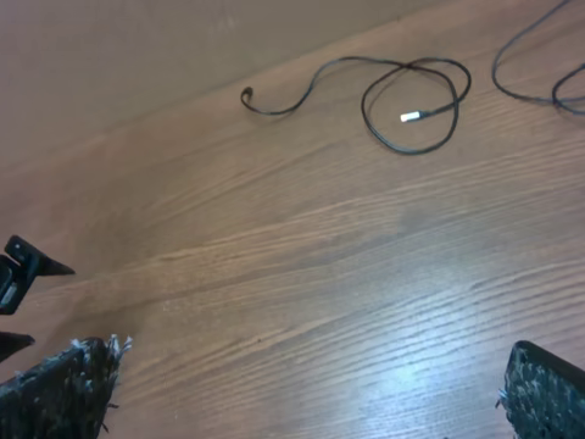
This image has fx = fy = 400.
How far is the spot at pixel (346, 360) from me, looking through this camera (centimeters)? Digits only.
46.3
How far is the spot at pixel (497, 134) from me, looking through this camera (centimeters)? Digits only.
53.5
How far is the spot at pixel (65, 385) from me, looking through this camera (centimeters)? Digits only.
7.7
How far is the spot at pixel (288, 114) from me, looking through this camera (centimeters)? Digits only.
71.5
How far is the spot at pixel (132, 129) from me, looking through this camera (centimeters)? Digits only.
87.6
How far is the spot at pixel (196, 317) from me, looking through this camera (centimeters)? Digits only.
57.2
